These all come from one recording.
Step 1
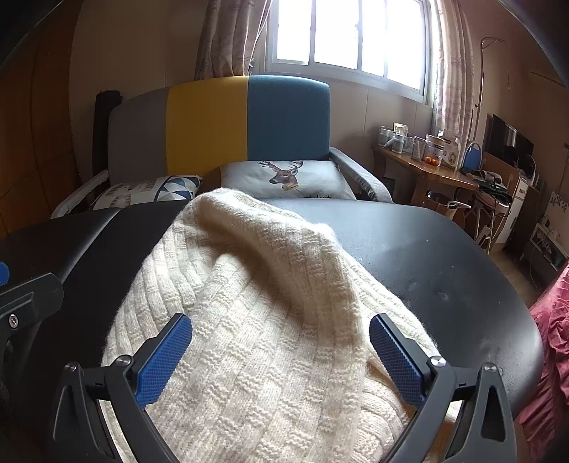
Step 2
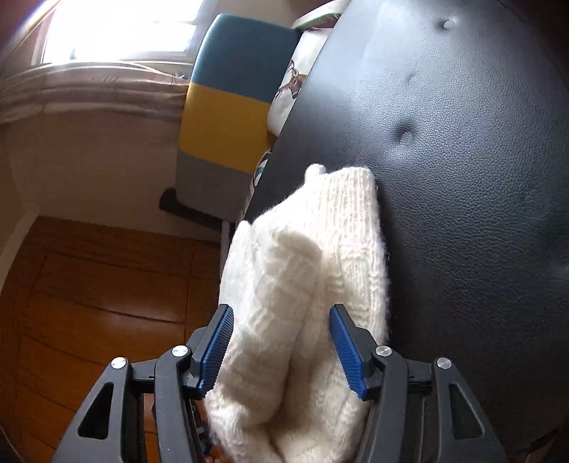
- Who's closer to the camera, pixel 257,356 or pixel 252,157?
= pixel 257,356
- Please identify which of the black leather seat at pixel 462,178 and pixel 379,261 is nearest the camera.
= black leather seat at pixel 462,178
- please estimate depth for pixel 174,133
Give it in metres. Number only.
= 1.11
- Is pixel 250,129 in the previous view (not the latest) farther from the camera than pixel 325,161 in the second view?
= yes
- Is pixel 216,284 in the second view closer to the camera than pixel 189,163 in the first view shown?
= no
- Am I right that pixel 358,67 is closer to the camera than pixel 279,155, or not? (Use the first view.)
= no
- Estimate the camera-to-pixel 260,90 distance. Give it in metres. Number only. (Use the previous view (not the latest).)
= 0.81
